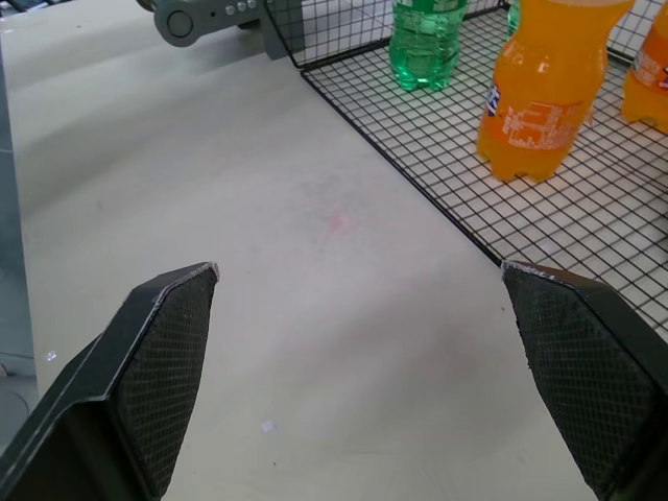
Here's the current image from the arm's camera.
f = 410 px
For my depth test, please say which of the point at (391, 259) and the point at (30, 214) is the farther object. point at (30, 214)
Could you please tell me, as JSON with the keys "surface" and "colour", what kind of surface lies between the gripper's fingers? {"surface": "tabletop", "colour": "off-white"}
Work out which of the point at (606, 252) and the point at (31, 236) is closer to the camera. point at (606, 252)
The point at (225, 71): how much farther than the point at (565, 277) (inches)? 12.9
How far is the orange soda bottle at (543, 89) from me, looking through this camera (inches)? 9.2
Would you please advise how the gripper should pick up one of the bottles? Please grip it gently around its middle and lift it straight up, so the soft plastic isn't crushed and it clears the wire mesh.
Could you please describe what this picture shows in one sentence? A gripper's two dark, textured fingers reach over a pale tabletop, with orange and green plastic bottles standing in a black wire mesh basket and part of a grey device near the top edge.
